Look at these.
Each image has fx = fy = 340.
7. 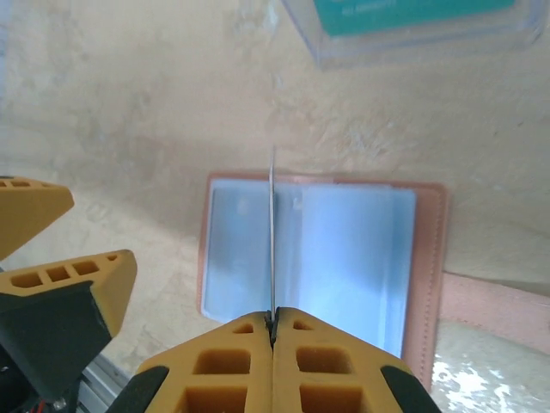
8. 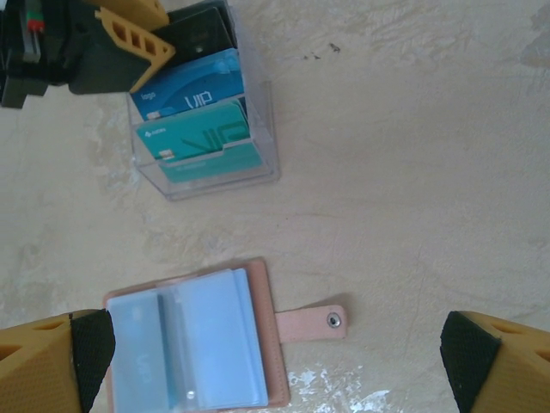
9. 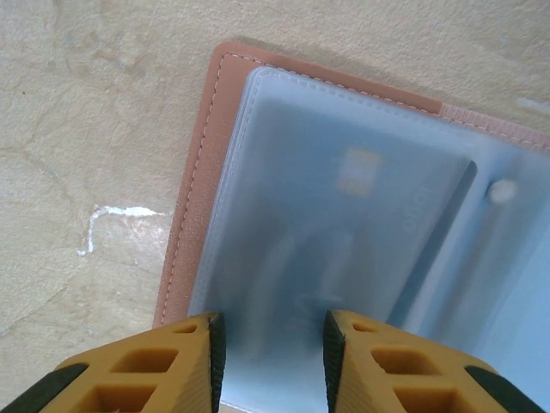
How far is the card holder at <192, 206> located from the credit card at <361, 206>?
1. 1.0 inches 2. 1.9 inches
2
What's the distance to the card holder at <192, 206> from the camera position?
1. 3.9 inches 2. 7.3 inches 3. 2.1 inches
1
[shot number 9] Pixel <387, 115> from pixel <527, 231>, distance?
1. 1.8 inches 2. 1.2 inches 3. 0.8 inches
1
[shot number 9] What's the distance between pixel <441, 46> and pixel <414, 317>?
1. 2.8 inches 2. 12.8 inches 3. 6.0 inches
1
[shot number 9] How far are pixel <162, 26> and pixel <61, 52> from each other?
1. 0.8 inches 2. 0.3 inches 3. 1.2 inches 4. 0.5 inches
3
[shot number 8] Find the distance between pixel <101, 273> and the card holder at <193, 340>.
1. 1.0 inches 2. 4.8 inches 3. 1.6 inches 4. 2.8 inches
2
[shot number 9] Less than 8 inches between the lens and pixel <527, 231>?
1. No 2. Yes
2
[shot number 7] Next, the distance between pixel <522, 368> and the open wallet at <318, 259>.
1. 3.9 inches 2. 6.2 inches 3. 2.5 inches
1
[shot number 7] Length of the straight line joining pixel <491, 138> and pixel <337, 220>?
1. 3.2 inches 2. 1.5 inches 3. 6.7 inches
1
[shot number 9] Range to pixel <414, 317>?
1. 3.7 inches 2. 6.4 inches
1
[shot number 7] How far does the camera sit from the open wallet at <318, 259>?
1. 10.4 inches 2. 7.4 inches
2
